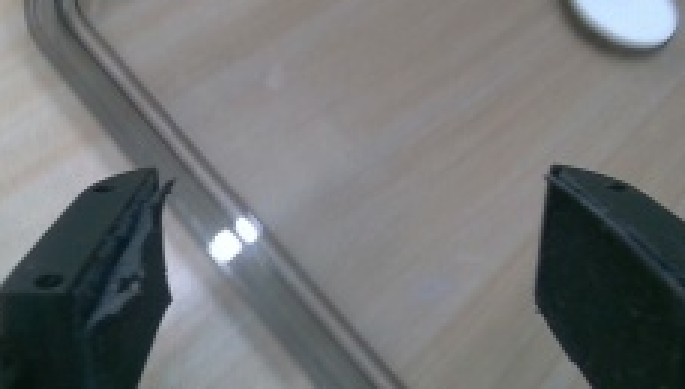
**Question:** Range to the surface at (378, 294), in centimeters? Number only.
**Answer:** 14.7

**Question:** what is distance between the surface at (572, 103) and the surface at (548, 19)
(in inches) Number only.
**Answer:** 1.2

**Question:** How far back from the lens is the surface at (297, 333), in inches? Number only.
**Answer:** 5.4

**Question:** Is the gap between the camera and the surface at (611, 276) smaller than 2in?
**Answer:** No

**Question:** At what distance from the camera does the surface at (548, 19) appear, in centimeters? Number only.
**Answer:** 20.1

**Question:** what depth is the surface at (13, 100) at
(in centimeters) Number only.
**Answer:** 14.4

